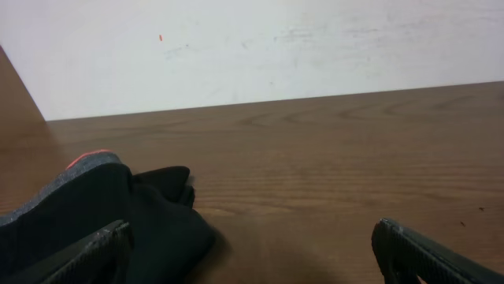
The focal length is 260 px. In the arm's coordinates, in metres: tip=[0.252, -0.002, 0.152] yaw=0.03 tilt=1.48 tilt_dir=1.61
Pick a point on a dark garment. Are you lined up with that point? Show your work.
Dark garment: at (95, 196)
Going straight down, the gripper lands: below the picture
Offset right in the picture ≈ -0.160 m
Offset up in the picture ≈ 0.119 m
Picture right, in the arm's axes = (cos(yaw), sin(yaw)) = (cos(0.03), sin(0.03)) = (1.000, 0.030)
Picture up, in the arm's axes = (-sin(yaw), cos(yaw)) = (-0.030, 1.000)
Move = offset right × picture right + offset up × picture up = -0.160 × (1.000, 0.030) + 0.119 × (-0.030, 1.000) = (-0.164, 0.114) m
New position = tip + move = (0.252, -0.002) + (-0.164, 0.114) = (0.088, 0.112) m
Distance to move = √((-0.164)² + 0.114²) = 0.200 m
Lined up (within 0.02 m)? 0.200 ≥ 0.02, so no
